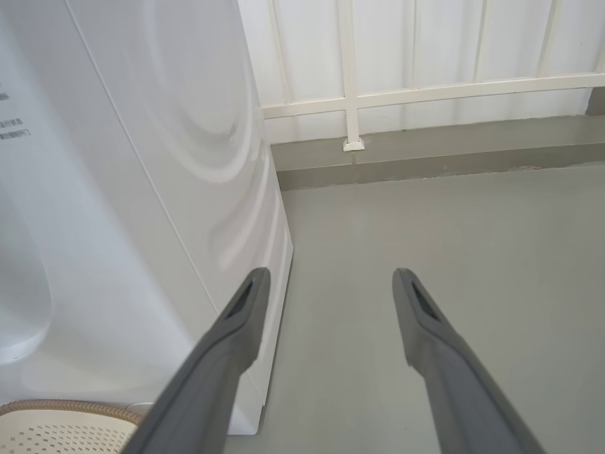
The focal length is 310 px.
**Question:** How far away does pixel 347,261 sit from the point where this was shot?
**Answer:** 713 millimetres.

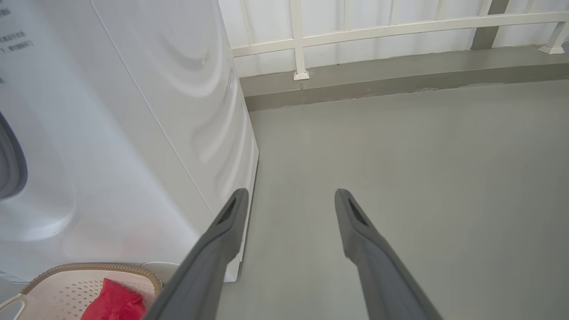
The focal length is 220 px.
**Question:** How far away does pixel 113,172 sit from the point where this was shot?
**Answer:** 219 millimetres.

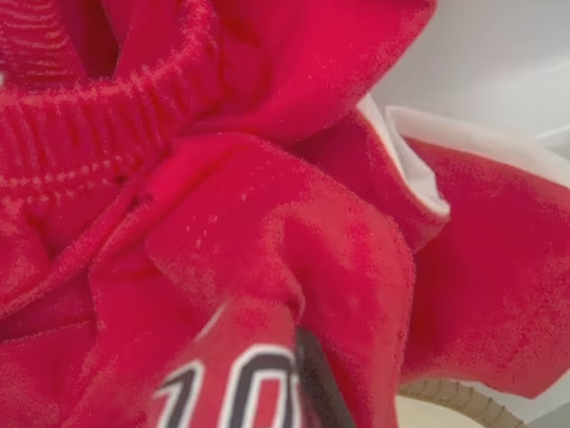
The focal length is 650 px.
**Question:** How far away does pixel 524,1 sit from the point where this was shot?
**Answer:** 160 millimetres.

